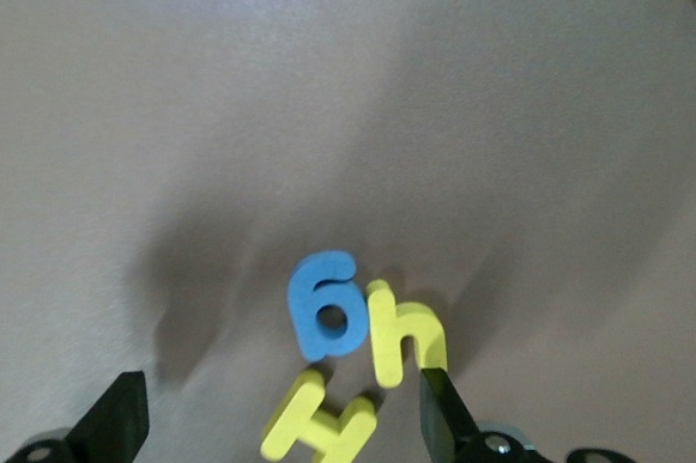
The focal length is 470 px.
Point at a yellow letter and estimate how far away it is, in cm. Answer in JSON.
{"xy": [297, 420], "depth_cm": 14.8}
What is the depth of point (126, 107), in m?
0.142
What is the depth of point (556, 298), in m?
0.153
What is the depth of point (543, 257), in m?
0.151
